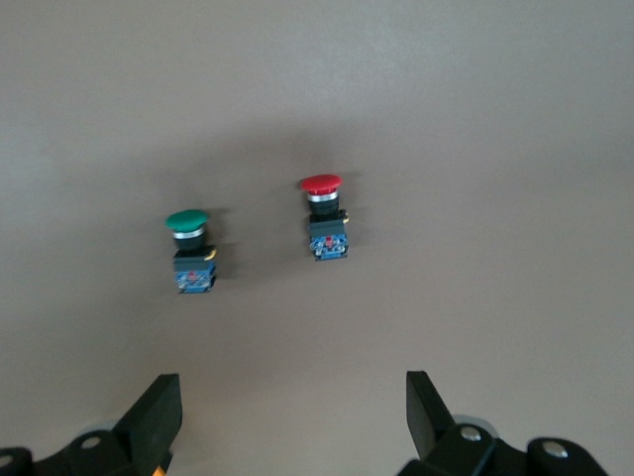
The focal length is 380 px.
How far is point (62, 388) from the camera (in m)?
0.457
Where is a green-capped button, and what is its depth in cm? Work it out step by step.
Pixel: (188, 220)
Opposite edges: (167, 224), (207, 217)
Apparent size = sqrt((207 - 167)^2 + (224 - 217)^2) = 41 px
True size: about 3.7 cm
Depth = focal length * true size / apparent size = 380 * 3.7 / 41 = 34.3 cm
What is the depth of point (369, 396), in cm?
47.0
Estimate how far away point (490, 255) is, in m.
0.410
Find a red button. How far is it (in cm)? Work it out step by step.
Pixel: (318, 183)
Opposite edges: (301, 184), (340, 184)
Apparent size = 340 - 301 = 39 px
True size: about 3.6 cm
Depth = focal length * true size / apparent size = 380 * 3.6 / 39 = 35.1 cm
